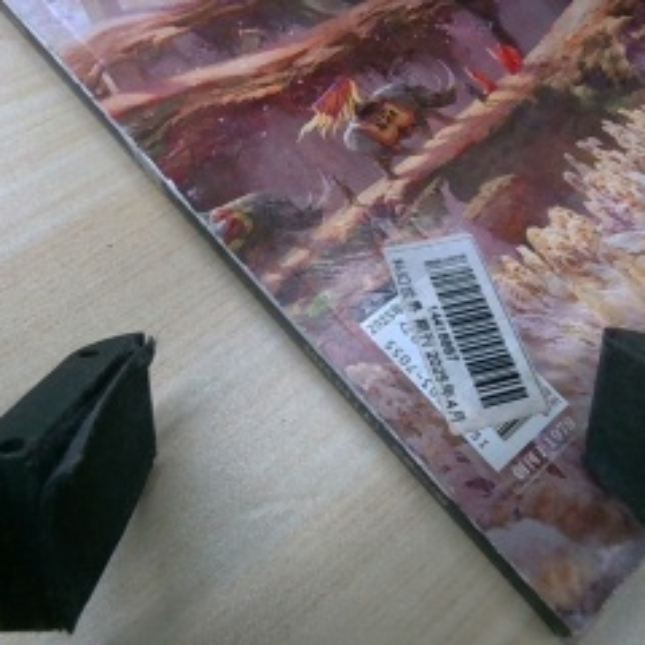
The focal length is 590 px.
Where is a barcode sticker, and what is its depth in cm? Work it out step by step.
Location: (466, 339)
Endpoints: (425, 241), (500, 422)
Size in pixels = √((500 − 425)² + (422 − 241)²) = 196 px
Actual size ≈ 3.9 cm
Depth = focal length × actual size / size in pixels = 590 × 3.9 / 196 = 11.7 cm
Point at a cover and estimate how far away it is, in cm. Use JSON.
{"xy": [624, 154], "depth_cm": 13.3}
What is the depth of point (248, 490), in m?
0.101
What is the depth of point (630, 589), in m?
0.096
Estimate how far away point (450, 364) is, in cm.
10.6
